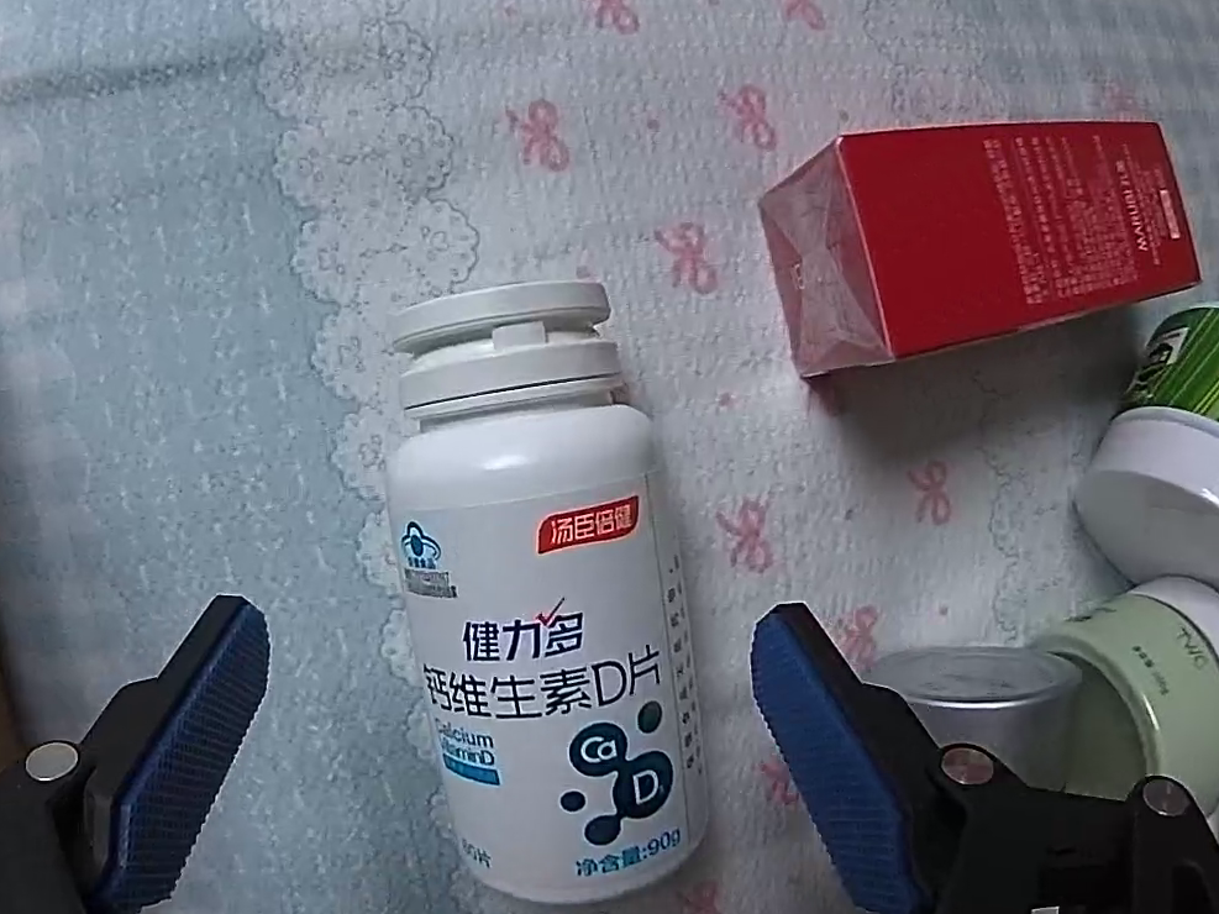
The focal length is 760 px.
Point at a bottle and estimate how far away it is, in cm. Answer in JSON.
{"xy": [536, 545], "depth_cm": 10.9}
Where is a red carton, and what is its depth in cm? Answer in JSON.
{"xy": [907, 245], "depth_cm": 11.7}
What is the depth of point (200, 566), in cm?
15.0
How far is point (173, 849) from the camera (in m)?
0.07
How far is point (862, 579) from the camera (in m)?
0.15
